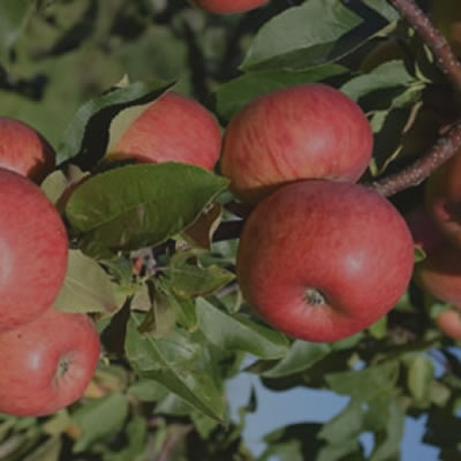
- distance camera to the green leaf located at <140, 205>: 60 cm
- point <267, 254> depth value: 63 cm
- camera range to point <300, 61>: 74 cm
